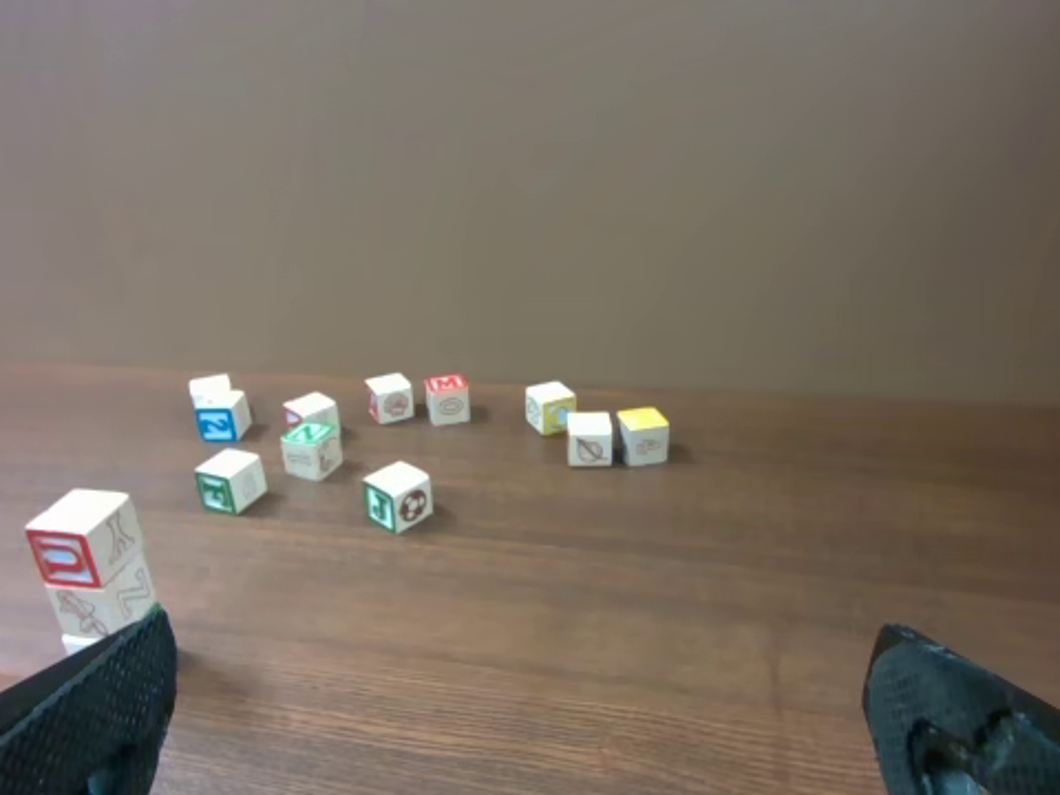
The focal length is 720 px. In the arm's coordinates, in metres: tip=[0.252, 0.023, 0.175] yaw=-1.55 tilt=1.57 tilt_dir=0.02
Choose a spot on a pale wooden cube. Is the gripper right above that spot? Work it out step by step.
Pale wooden cube: at (398, 484)
Spot straight below the gripper: below the image
Offset right in the image: about -0.080 m
Offset up in the image: about 0.308 m
Image right, in the arm's axes = (cos(yaw), sin(yaw)) = (cos(-1.55), sin(-1.55)) = (0.021, -1.000)
Image up, in the arm's axes = (-sin(yaw), cos(yaw)) = (1.000, 0.021)
Move = offset right * image right + offset up * image up = -0.080 * (0.021, -1.000) + 0.308 * (1.000, 0.021) = (0.306, 0.086) m
Goal = tip + move = (0.252, 0.023) + (0.306, 0.086) = (0.558, 0.109) m
Distance to move = sqrt(0.306^2 + 0.086^2) = 0.318 m
Lined up (within 0.02 m)? 0.318 >= 0.02, so no
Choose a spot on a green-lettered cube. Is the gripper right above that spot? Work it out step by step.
Green-lettered cube: at (310, 442)
Spot straight below the gripper: below the image
Offset right in the image: about -0.149 m
Offset up in the image: about 0.363 m
Image right, in the arm's axes = (cos(yaw), sin(yaw)) = (cos(-1.55), sin(-1.55)) = (0.021, -1.000)
Image up, in the arm's axes = (-sin(yaw), cos(yaw)) = (1.000, 0.021)
Move = offset right * image right + offset up * image up = -0.149 * (0.021, -1.000) + 0.363 * (1.000, 0.021) = (0.360, 0.157) m
Goal = tip + move = (0.252, 0.023) + (0.360, 0.157) = (0.612, 0.180) m
Distance to move = sqrt(0.360^2 + 0.157^2) = 0.393 m
Lined up (within 0.02 m)? 0.393 >= 0.02, so no
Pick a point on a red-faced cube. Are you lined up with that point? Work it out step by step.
Red-faced cube: at (82, 533)
Spot straight below the gripper: below the image
Offset right in the image: about -0.184 m
Offset up in the image: about 0.172 m
Image right, in the arm's axes = (cos(yaw), sin(yaw)) = (cos(-1.55), sin(-1.55)) = (0.021, -1.000)
Image up, in the arm's axes = (-sin(yaw), cos(yaw)) = (1.000, 0.021)
Move = offset right * image right + offset up * image up = -0.184 * (0.021, -1.000) + 0.172 * (1.000, 0.021) = (0.168, 0.188) m
Goal = tip + move = (0.252, 0.023) + (0.168, 0.188) = (0.420, 0.211) m
Distance to move = sqrt(0.168^2 + 0.188^2) = 0.252 m
Lined up (within 0.02 m)? 0.252 >= 0.02, so no
